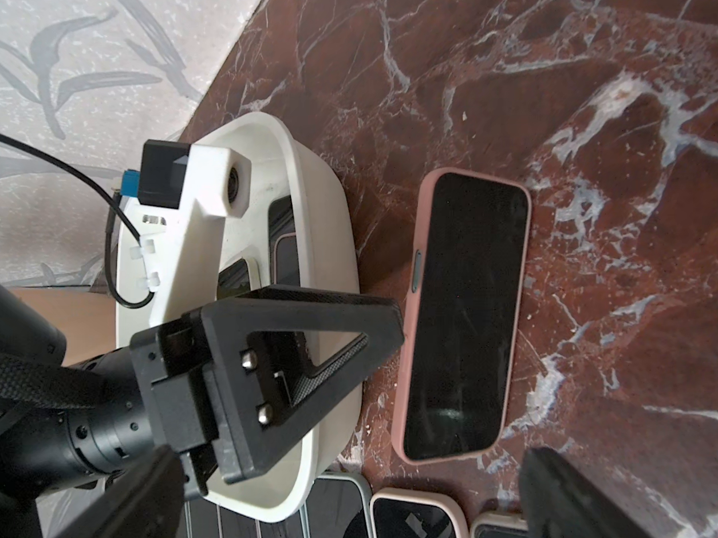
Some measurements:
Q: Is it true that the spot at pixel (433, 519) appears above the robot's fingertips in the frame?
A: no
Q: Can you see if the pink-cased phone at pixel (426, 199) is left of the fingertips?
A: no
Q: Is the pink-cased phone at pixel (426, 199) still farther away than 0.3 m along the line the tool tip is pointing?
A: no
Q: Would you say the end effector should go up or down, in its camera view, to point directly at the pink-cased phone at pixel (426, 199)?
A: up
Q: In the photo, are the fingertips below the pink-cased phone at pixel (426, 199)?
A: yes
